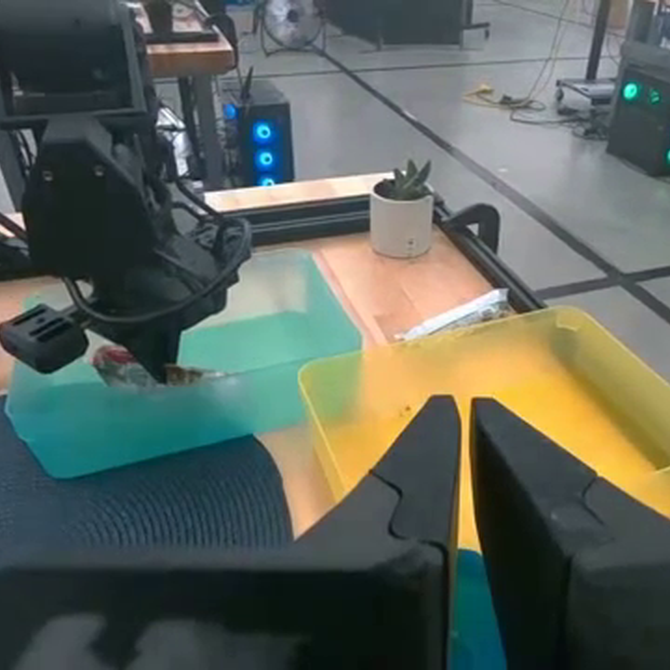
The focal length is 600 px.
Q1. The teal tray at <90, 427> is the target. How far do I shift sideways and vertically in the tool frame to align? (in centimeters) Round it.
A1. 23 left; 15 down

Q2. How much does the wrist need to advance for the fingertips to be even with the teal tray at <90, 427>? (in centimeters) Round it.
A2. 27

